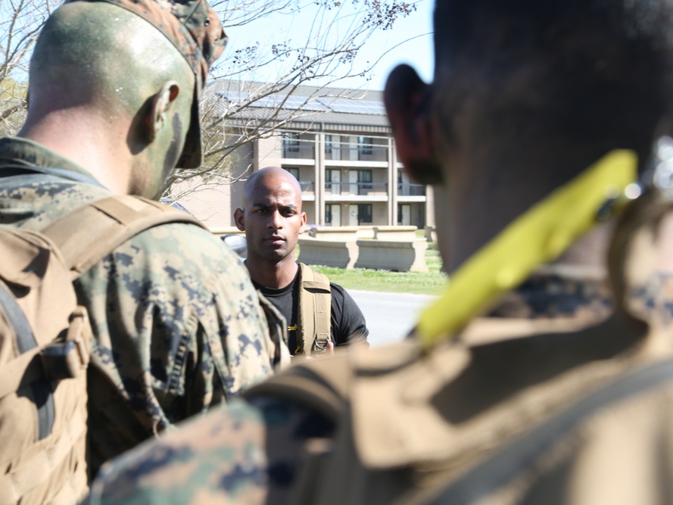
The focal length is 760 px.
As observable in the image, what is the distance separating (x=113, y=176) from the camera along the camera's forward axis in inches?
97.9

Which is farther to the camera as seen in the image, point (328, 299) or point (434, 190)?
point (328, 299)

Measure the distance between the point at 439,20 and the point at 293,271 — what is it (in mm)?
3652

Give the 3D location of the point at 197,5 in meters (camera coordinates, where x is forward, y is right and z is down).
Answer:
(2.66, -0.49, -0.86)

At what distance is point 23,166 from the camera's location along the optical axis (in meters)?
2.29

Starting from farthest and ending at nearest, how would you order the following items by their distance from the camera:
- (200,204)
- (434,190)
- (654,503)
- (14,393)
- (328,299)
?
(200,204), (328,299), (14,393), (434,190), (654,503)

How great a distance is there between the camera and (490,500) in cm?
82

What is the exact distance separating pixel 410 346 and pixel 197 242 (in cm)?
125

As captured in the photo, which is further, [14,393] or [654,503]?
[14,393]

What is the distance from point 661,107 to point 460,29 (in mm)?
393

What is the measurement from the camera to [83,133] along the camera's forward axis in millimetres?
2408

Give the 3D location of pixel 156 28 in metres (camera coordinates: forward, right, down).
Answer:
(2.50, -0.59, -0.74)

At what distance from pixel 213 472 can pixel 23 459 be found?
950 millimetres

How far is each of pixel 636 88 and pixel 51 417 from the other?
1.48 metres

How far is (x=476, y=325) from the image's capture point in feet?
3.34

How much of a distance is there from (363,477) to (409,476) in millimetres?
54

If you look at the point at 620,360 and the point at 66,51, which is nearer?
the point at 620,360

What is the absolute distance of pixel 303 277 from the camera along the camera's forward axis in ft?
15.8

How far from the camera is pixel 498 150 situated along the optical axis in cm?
109

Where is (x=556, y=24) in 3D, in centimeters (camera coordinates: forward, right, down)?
(109, 32, -33)

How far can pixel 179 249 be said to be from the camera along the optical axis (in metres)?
2.13

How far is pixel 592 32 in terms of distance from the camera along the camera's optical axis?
1064 millimetres

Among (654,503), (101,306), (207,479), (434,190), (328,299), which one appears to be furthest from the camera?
(328,299)
